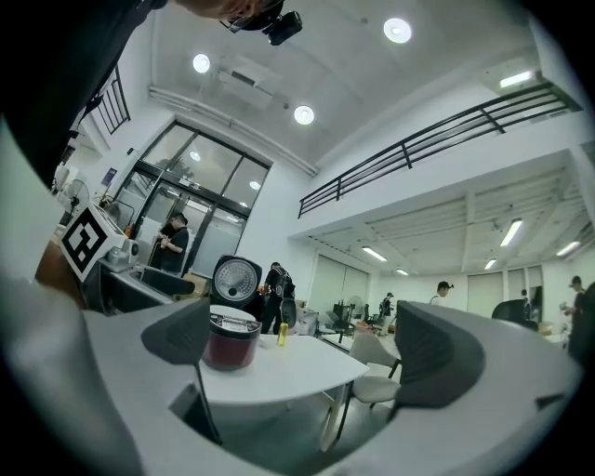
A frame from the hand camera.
Compute the depth of the spot at pixel x=420, y=168 in camera coordinates. [meters] Return JSON. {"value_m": 1.36}
At what distance from the camera does the spot at pixel x=345, y=154 appear? [meters] Return JSON. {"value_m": 3.46}
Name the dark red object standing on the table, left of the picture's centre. It looks like a rice cooker or a similar rounded kitchen appliance.
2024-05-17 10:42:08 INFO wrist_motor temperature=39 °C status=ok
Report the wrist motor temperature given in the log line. 39 °C
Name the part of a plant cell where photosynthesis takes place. The chloroplast
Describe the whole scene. A fisheye view from a gripper shows a bright, high-ceilinged indoor space with white walls and a railed upper level. A white table with a dark red appliance on it stands in front, with a pale chair beside it. Several people are standing around the room, and there are large windows on the left.
When you look at this picture and think about how far things are from the camera, which would you say is nearer, the spot at pixel x=343, y=322 or the cooker seen at x=231, y=342? Return JSON. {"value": "cooker seen at x=231, y=342"}
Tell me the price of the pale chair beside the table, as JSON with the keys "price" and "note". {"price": null, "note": "The photo doesn't show what the chair costs, so I can't tell."}
depth from camera for the spot at pixel x=178, y=159
[meters] Return JSON. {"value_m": 2.90}
